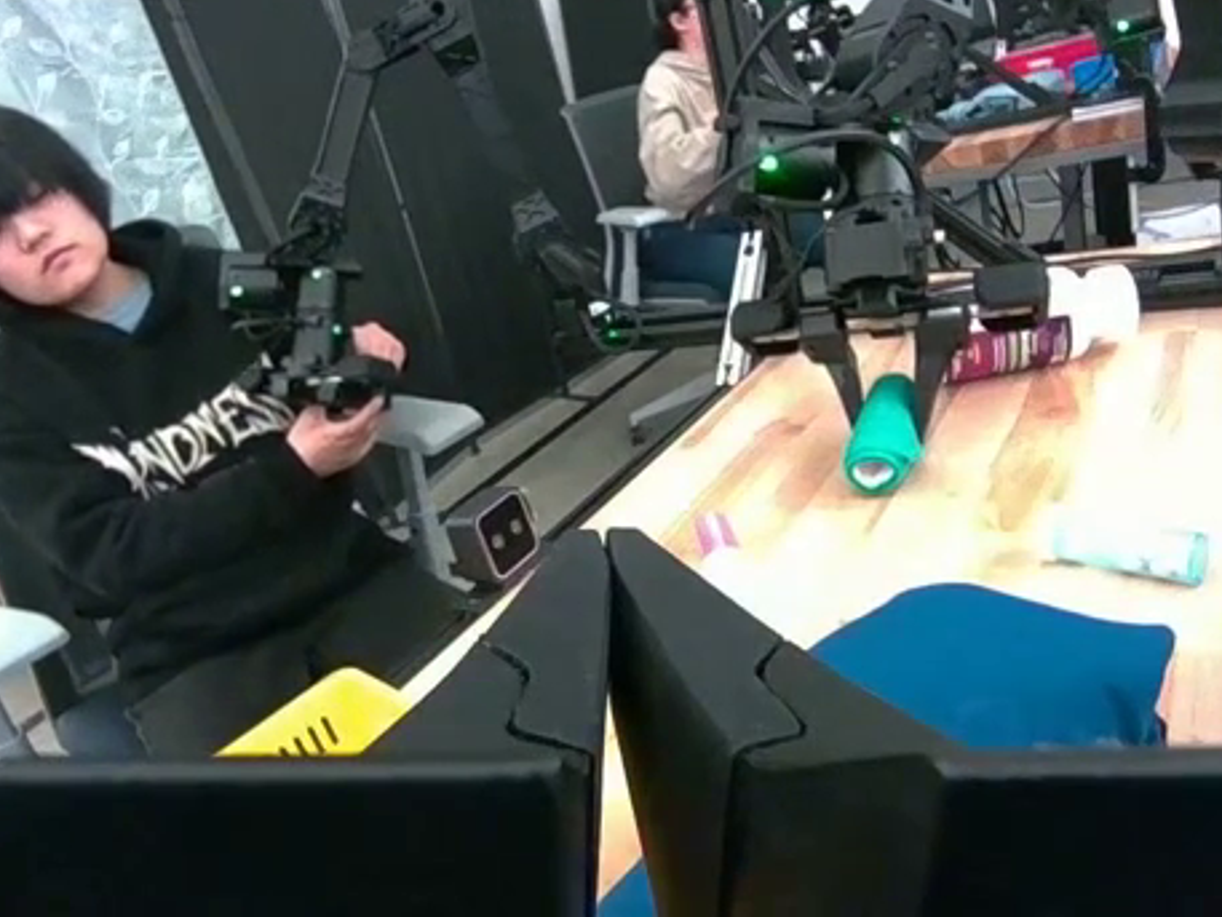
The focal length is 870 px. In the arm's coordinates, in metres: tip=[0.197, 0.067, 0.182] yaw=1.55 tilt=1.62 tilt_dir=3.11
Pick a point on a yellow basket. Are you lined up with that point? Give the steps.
Yellow basket: at (330, 725)
Going straight down, the gripper lands: below the picture
Gap right in the picture: about -0.149 m
Gap up in the picture: about 0.218 m
Picture right, in the arm's axes = (cos(yaw), sin(yaw)) = (cos(1.55), sin(1.55)) = (0.021, 1.000)
Picture up, in the arm's axes = (-sin(yaw), cos(yaw)) = (-1.000, 0.021)
Move = gap right * picture right + gap up * picture up = -0.149 * (0.021, 1.000) + 0.218 * (-1.000, 0.021) = (-0.221, -0.144) m
Goal = tip + move = (0.197, 0.067) + (-0.221, -0.144) = (-0.024, -0.077) m
Length of the move = sqrt((-0.221)^2 + (-0.144)^2) = 0.264 m
Lined up (within 0.02 m)? 0.264 >= 0.02, so no
